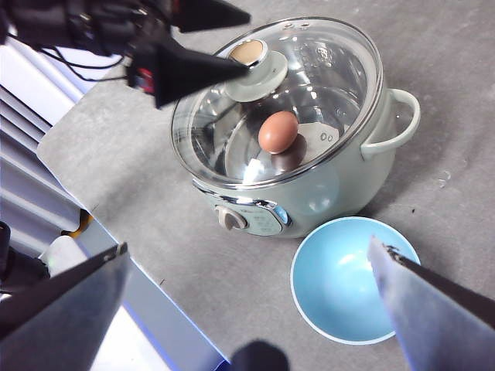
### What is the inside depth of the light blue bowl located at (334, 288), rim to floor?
About 1.7 inches

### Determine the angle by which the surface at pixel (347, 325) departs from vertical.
About 37°

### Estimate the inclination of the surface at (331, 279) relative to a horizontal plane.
About 14°

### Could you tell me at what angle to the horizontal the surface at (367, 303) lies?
About 7°

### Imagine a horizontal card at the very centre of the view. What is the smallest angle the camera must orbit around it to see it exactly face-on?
About 40°

